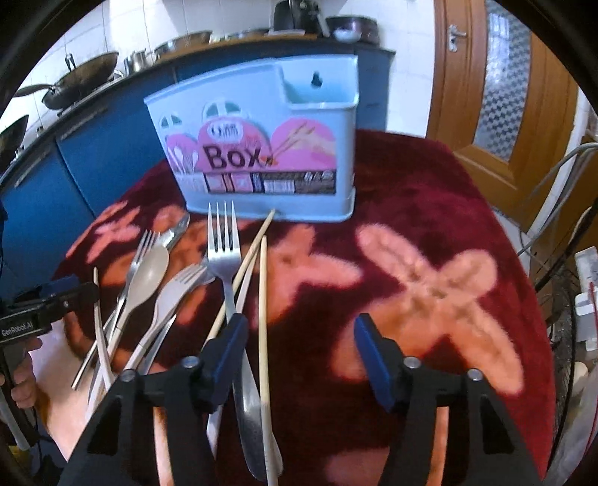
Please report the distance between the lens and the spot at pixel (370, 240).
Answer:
~18.6 cm
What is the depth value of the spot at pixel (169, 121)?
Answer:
~15.5 cm
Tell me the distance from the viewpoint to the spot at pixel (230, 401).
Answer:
~10.6 cm
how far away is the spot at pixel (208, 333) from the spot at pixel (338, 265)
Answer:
~10.2 cm
